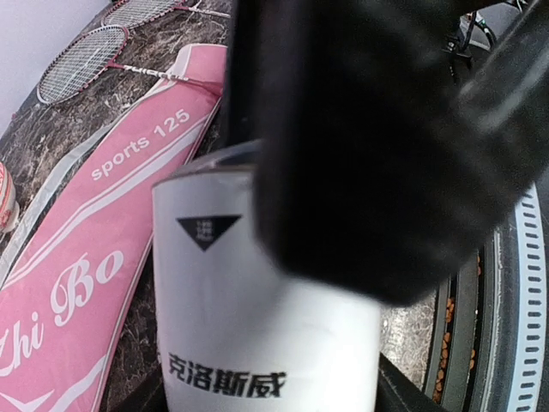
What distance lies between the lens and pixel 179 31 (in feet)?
1.36

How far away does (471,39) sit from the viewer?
0.33 metres

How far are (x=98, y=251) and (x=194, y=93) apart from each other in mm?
207

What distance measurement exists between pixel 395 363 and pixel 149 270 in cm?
22.3

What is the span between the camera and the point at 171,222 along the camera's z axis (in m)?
0.06

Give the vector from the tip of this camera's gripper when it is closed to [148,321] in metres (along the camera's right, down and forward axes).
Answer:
(-0.105, 0.045, 0.136)

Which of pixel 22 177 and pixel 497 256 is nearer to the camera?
pixel 497 256

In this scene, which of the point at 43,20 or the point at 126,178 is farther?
the point at 43,20

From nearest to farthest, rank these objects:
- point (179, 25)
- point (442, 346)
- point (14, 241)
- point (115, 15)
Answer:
point (442, 346), point (14, 241), point (179, 25), point (115, 15)

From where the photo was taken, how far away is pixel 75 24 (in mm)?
532

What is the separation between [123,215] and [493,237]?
35.2 centimetres

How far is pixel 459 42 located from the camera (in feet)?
1.06

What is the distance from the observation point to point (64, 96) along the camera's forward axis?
0.39 meters

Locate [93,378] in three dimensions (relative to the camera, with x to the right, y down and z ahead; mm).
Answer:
(-157, 154, 201)

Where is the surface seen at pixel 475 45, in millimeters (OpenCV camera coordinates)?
(320, -247, 325)

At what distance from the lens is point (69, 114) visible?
37.0 centimetres

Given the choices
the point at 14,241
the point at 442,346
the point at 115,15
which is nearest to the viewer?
the point at 442,346

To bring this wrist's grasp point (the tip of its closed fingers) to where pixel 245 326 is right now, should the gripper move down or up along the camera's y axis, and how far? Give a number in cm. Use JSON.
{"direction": "up", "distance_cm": 3.4}

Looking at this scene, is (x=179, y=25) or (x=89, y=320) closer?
(x=89, y=320)

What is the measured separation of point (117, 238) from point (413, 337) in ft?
0.90

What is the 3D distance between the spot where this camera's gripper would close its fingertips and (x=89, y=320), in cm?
22.0

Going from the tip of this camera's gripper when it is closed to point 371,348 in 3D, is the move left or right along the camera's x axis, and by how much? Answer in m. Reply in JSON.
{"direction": "right", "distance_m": 0.021}

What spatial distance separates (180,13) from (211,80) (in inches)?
10.23

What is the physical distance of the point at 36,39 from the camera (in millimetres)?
441

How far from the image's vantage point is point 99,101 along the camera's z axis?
1.202 ft

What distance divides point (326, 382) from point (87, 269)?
269 mm

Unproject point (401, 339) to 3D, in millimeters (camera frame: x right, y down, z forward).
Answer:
(104, 102, 196)
